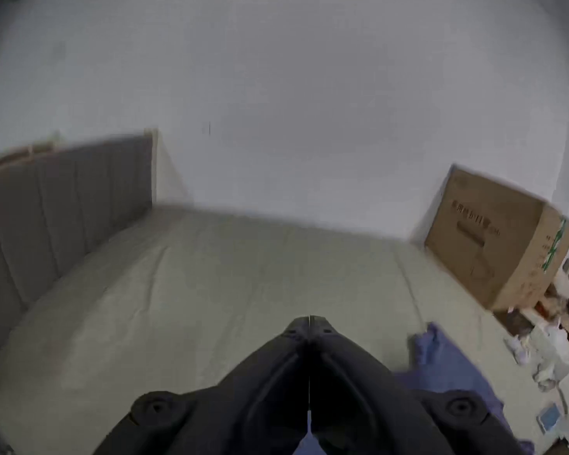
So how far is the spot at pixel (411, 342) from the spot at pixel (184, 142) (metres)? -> 1.156
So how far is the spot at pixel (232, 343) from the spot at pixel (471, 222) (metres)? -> 1.060
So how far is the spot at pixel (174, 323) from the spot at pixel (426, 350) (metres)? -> 0.608
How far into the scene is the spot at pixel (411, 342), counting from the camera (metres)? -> 0.454
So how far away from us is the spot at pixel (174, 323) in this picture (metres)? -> 0.429
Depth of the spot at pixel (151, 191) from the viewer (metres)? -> 0.957
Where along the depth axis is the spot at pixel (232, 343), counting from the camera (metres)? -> 0.416
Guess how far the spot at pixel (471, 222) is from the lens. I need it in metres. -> 0.768
